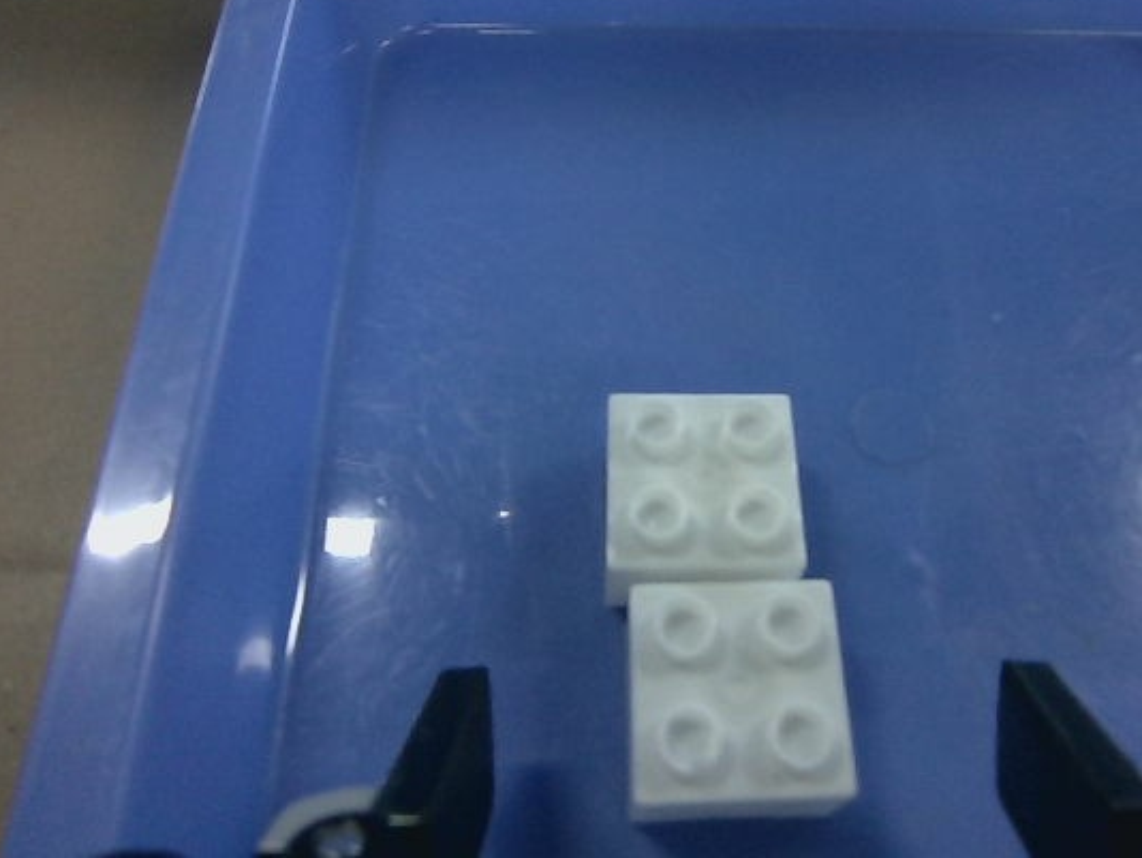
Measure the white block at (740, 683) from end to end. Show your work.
Real size ≈ 3.4 cm
Edge pixels: (738, 582), (744, 815)
Apparent size = √((744 - 738)² + (815 - 582)²) = 233 px
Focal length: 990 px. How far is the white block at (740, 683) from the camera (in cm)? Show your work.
Depth = focal length × real size / apparent size = 990 × 3.4 / 233 = 14.4 cm
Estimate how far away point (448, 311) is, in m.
0.201
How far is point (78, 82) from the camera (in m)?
0.228
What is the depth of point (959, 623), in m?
0.174
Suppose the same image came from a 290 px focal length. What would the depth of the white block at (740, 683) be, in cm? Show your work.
Depth = focal length × real size / apparent size = 290 × 3.4 / 233 = 4.2 cm
